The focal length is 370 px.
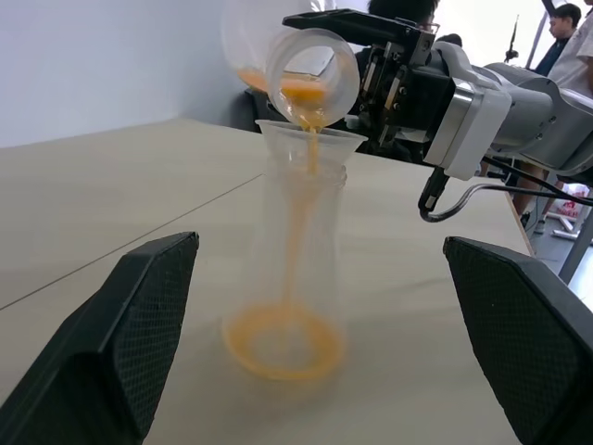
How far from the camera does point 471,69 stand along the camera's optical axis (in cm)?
21.0

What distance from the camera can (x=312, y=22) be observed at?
0.187 meters

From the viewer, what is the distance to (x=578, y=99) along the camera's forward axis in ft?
0.828

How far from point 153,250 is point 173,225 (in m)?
0.351

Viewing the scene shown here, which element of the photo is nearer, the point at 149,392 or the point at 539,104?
the point at 149,392

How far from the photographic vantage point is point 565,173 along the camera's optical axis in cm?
27.6

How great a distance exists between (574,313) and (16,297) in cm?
34.5

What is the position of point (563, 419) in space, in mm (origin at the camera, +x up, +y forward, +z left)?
(-33, 60, -45)

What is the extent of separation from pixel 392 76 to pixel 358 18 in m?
0.035

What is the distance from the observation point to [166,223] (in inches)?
16.44

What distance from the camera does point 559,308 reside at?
0.206 ft

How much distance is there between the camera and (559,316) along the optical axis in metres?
0.061

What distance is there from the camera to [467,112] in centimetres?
19.3

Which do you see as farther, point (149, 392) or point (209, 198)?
point (209, 198)

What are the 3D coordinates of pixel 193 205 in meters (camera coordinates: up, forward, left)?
(0.024, 0.472, 0.132)

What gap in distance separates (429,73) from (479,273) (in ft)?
0.478

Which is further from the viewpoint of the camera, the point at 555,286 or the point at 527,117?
the point at 527,117

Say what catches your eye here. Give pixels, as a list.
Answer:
- bottle (298,269)
- funnel (306,140)
